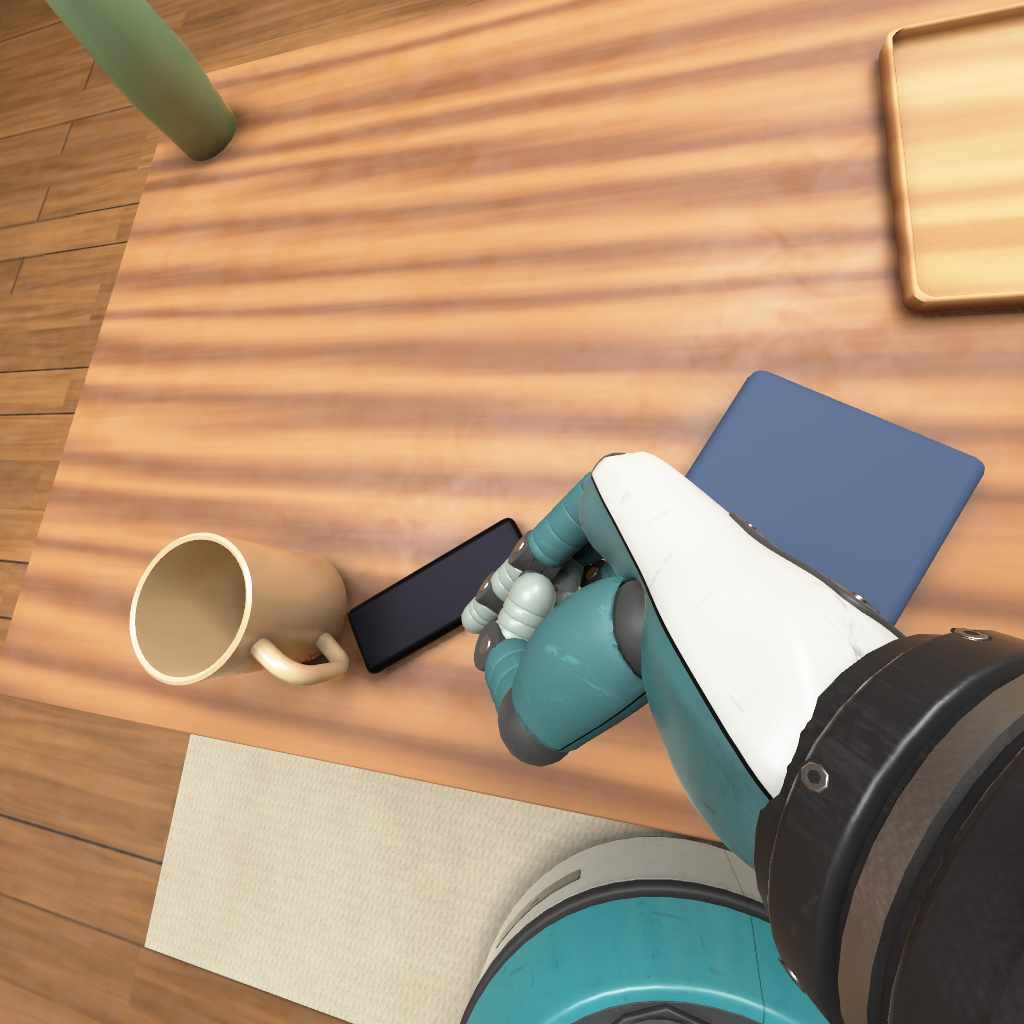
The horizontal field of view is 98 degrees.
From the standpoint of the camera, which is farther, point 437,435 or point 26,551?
point 26,551

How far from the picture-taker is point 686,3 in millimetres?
380

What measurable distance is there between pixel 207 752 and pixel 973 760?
1093 mm

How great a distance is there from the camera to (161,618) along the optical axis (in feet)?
0.893

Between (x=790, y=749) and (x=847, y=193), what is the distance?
0.407 metres

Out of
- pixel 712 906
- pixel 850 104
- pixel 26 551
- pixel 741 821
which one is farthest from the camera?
pixel 26 551

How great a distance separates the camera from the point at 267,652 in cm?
24.6

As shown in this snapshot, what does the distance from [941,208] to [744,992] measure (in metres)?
0.650

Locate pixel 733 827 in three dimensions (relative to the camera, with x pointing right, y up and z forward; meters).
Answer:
(0.034, -0.048, 0.068)

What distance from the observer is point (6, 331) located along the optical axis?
130.1 cm

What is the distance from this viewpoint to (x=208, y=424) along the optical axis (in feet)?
1.327

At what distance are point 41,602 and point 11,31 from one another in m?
2.774

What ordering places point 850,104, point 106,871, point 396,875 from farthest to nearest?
point 106,871, point 396,875, point 850,104

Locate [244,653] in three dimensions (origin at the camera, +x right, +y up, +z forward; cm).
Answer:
(-14.8, -7.8, 24.6)

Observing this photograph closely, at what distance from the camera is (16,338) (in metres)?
1.282

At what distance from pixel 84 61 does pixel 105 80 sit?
0.186 metres

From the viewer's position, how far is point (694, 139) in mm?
349

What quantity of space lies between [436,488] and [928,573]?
0.309 m

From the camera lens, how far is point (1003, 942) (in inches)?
1.51

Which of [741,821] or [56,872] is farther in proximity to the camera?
[56,872]

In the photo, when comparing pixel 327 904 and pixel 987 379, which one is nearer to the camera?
pixel 987 379

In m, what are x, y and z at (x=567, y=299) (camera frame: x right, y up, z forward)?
(0.043, 0.165, 0.345)

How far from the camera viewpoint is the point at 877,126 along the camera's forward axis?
316 mm
